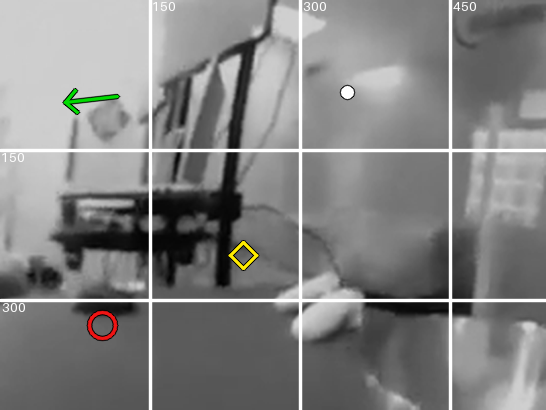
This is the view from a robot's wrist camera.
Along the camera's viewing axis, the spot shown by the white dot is 3 ft out.
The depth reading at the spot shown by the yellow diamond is 5 ft.
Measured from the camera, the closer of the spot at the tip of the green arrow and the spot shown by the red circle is the spot shown by the red circle.
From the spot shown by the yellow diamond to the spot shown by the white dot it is 2 ft.
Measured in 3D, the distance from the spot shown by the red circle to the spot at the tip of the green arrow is 12 ft.
